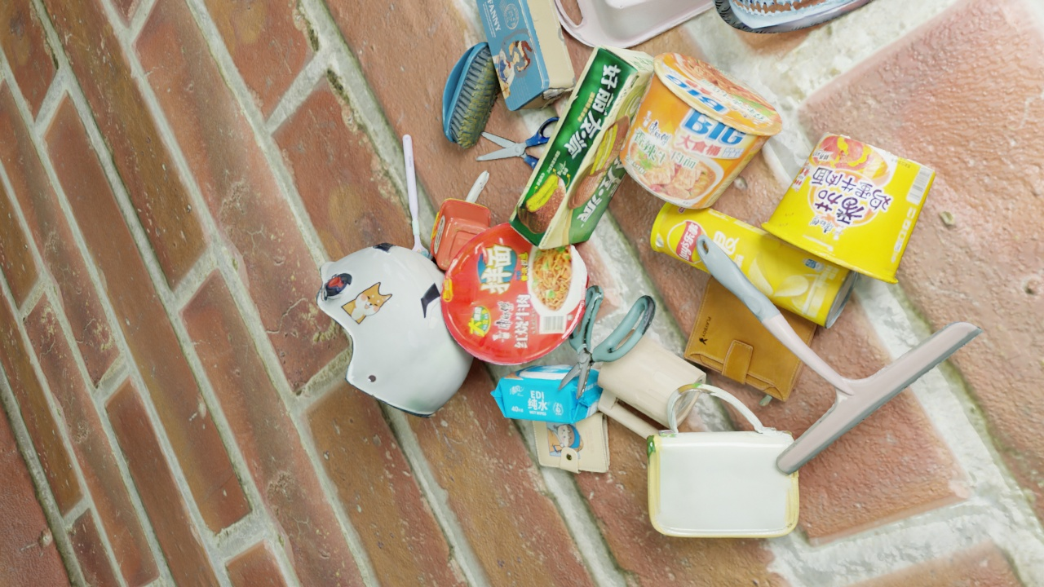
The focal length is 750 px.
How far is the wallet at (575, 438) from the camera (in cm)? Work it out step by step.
Edges: (535, 442), (608, 442)
True size across the line of sight ≈ 10.1 cm
Size in pixels = 608 - 535 = 73 px
Distance from the camera = focal length · true size / size in pixels = 750 · 10.1 / 73 = 103.8 cm
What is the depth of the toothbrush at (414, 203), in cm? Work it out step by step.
Edges: (403, 135), (421, 254)
True size across the line of sight ≈ 18.2 cm
Size in pixels = √((421 - 403)² + (254 - 135)²) = 120 px
Distance from the camera = focal length · true size / size in pixels = 750 · 18.2 / 120 = 113.8 cm
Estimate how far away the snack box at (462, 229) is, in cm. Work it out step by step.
Edges: (488, 208), (435, 262)
True size across the line of sight ≈ 10.5 cm
Size in pixels = √((488 - 435)² + (262 - 208)²) = 76 px
Distance from the camera = focal length · true size / size in pixels = 750 · 10.5 / 76 = 103.6 cm
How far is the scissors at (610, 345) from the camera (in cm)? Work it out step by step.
Edges: (597, 285), (560, 389)
True size across the line of sight ≈ 13.3 cm
Size in pixels = √((597 - 560)² + (389 - 285)²) = 110 px
Distance from the camera = focal length · true size / size in pixels = 750 · 13.3 / 110 = 90.7 cm
